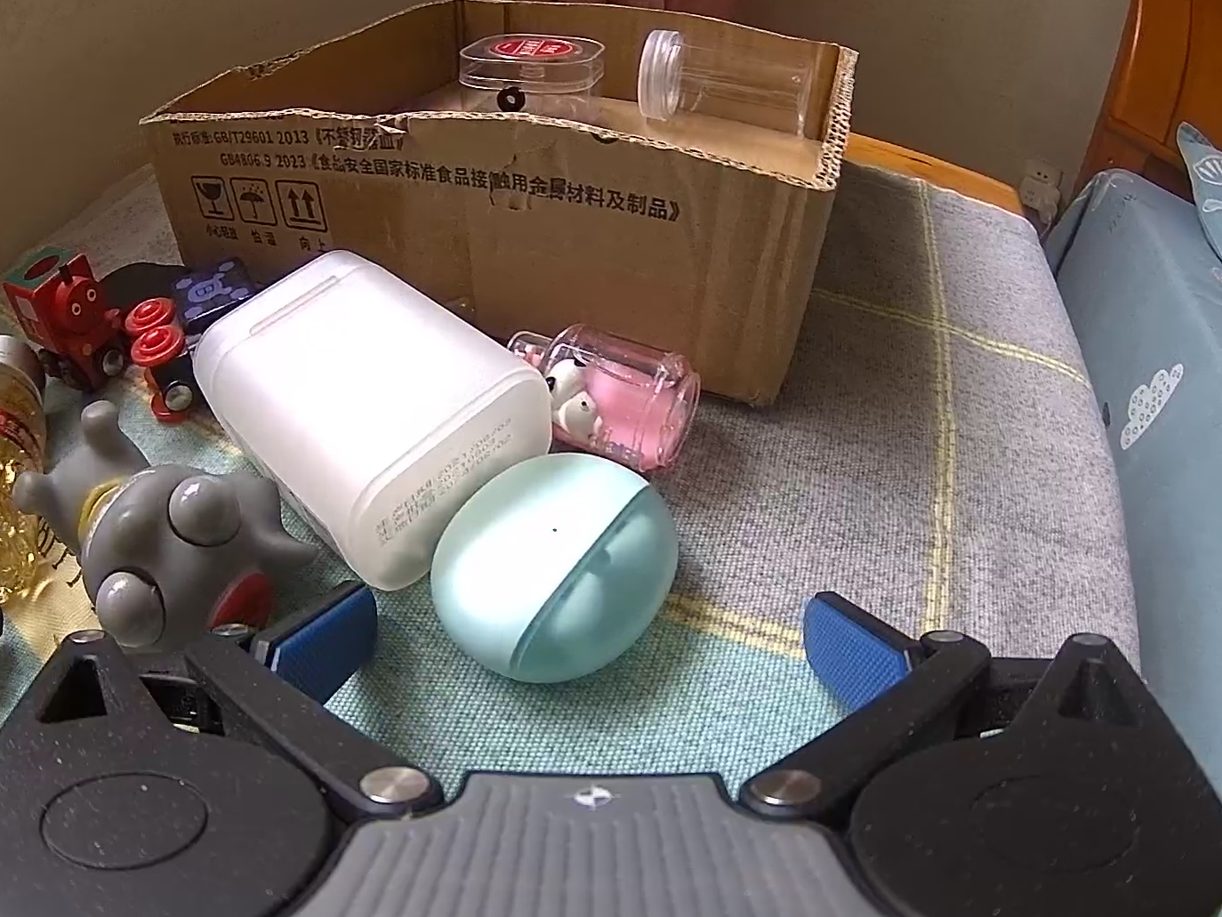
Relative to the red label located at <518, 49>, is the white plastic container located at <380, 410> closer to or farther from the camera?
closer

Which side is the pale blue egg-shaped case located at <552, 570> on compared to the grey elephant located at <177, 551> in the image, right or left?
right

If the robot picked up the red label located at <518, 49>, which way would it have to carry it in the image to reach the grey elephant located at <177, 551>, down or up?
down

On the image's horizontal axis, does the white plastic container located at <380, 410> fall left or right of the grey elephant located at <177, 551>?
right

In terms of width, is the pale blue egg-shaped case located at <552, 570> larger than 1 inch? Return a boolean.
true

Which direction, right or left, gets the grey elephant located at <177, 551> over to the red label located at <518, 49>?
right

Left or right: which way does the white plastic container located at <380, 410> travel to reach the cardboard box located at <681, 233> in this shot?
right

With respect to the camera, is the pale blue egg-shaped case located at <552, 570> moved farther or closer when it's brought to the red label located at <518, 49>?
farther

